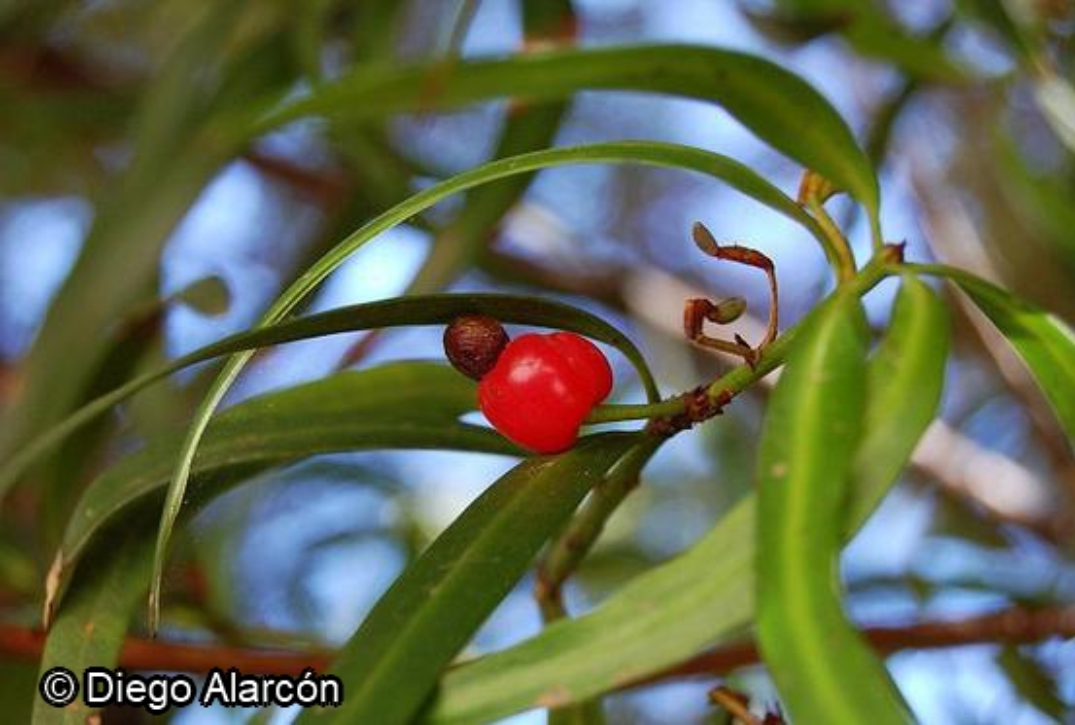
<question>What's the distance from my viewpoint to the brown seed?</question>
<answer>Approx. 0.168 m</answer>
